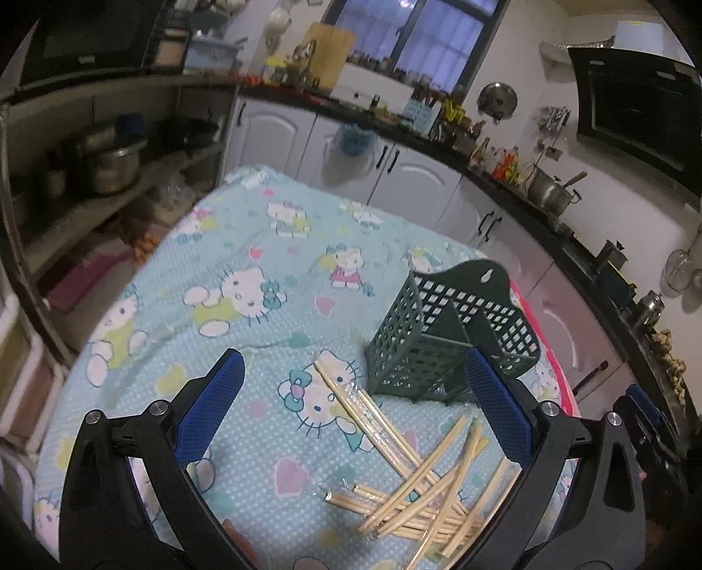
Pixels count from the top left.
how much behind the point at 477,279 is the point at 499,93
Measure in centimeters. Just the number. 106.8
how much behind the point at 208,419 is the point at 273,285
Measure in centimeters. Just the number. 27.0
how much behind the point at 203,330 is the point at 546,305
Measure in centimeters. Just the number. 38.8
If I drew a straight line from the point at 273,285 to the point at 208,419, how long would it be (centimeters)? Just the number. 27.8
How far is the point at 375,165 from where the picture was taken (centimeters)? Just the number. 127.6
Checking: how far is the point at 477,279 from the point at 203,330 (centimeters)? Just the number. 29.5
